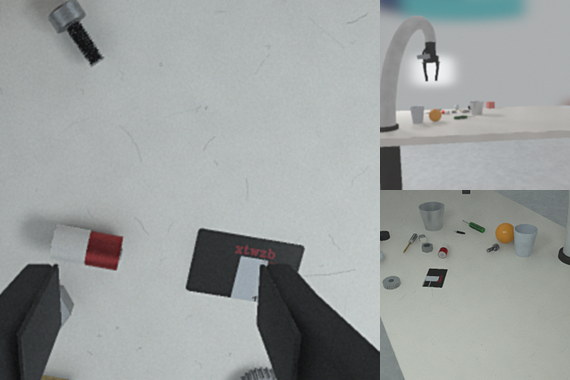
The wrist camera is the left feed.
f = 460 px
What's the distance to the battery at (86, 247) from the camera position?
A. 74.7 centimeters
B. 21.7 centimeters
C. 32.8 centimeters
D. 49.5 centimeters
C.
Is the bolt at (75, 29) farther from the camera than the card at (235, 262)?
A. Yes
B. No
B.
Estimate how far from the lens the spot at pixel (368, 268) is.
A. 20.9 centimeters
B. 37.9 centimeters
B.
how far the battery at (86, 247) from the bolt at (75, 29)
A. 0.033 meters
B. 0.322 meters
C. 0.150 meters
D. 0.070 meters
C.
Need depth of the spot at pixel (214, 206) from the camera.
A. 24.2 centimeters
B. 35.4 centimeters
B.
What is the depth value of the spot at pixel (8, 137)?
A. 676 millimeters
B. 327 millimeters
B.
